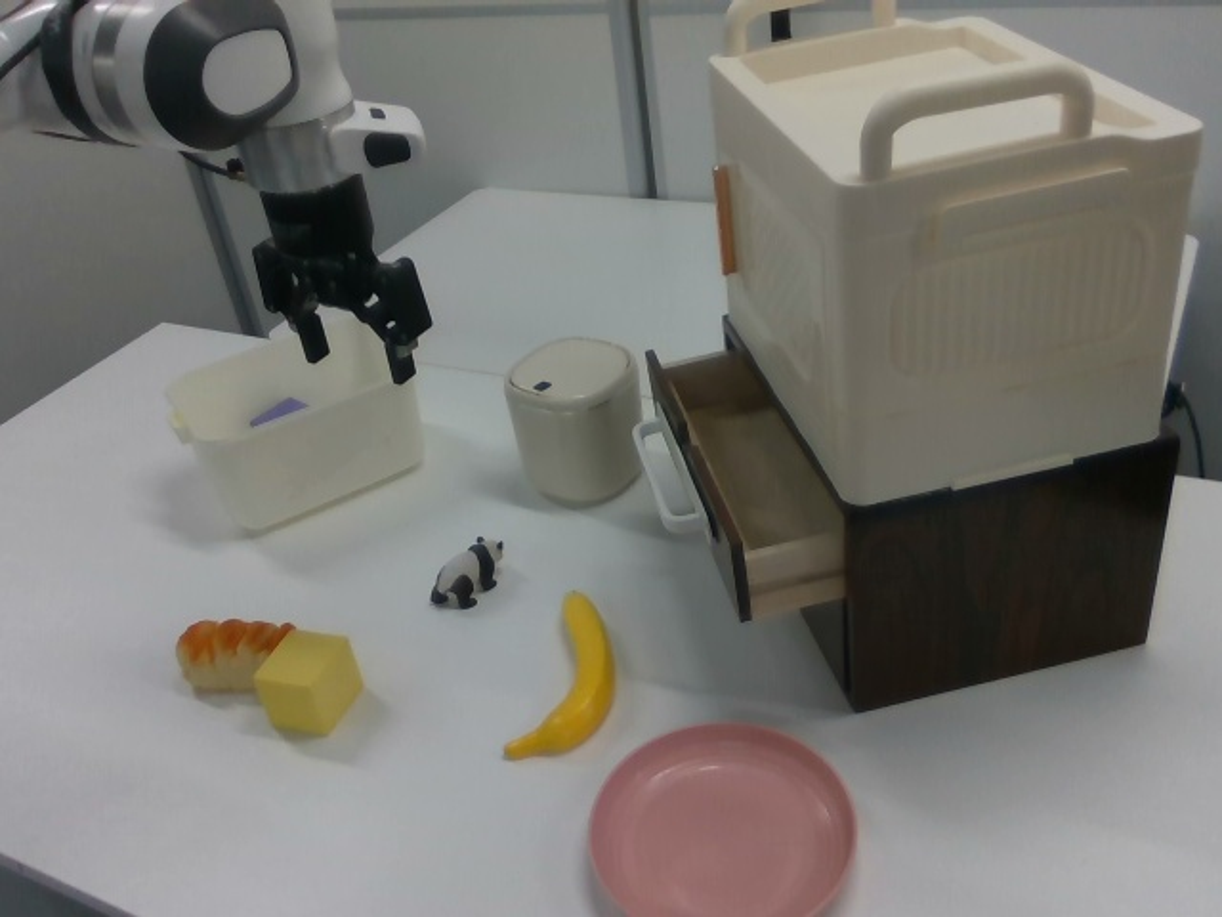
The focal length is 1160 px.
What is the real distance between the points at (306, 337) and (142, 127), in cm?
26.3
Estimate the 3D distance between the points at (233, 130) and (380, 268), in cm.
16.5
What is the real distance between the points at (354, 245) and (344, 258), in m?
0.01
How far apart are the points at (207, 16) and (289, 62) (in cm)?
6.1
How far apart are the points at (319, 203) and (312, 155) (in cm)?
3.7
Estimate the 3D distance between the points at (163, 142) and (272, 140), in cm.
9.0
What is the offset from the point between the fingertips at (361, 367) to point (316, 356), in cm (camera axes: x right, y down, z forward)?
-4.1, -1.1, 1.4
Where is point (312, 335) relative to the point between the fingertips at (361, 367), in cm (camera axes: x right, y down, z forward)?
-4.2, -2.7, 0.5
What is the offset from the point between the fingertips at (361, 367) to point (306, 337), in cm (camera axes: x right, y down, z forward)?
-4.5, -2.5, 0.0
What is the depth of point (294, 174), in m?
0.81
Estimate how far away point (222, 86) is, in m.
0.70
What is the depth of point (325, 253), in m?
0.85
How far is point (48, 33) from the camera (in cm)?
71.5
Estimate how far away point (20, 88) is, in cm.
72.4
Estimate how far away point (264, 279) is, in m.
0.93
